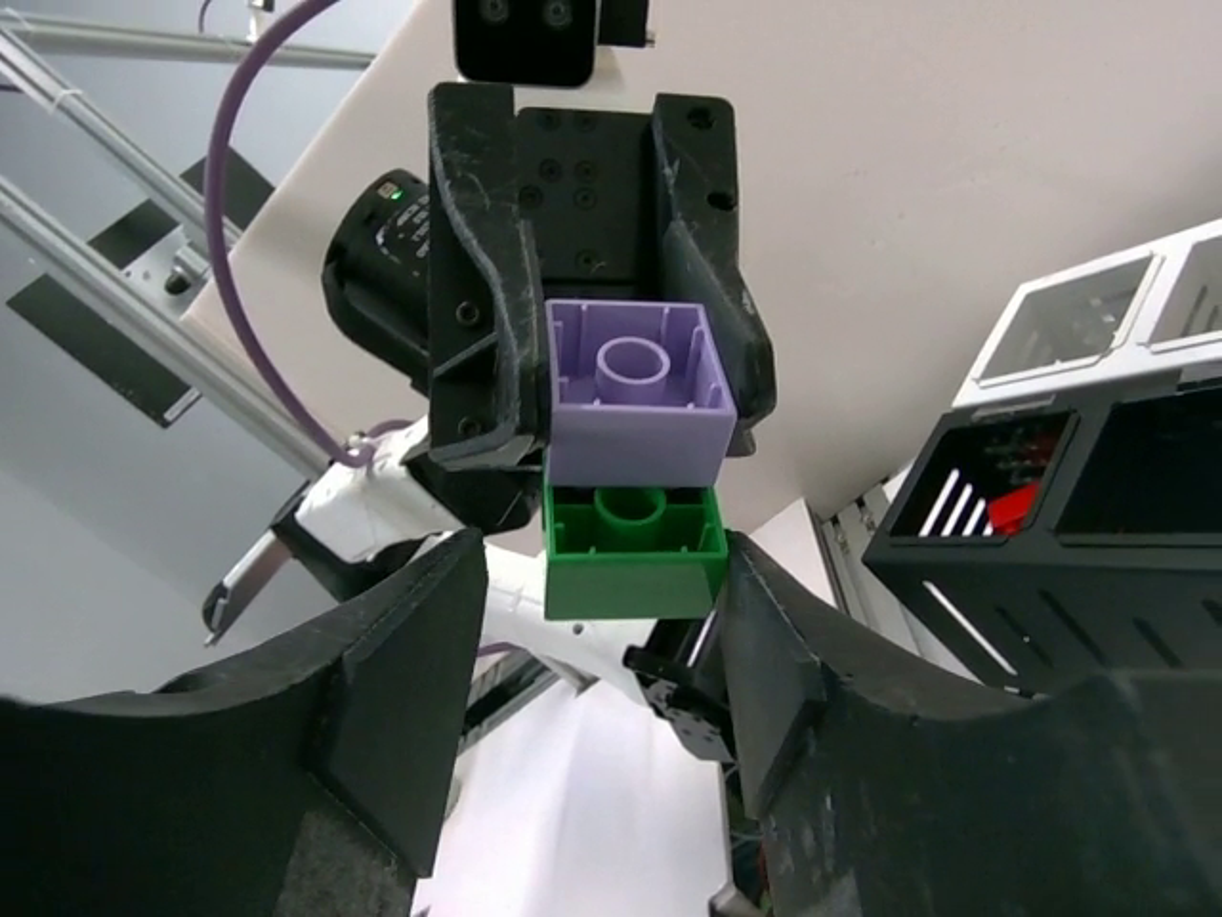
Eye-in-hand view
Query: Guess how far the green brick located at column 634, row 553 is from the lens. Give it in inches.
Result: 5.3 inches
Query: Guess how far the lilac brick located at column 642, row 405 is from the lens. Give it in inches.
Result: 4.9 inches
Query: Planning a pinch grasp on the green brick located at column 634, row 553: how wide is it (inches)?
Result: 1.2 inches
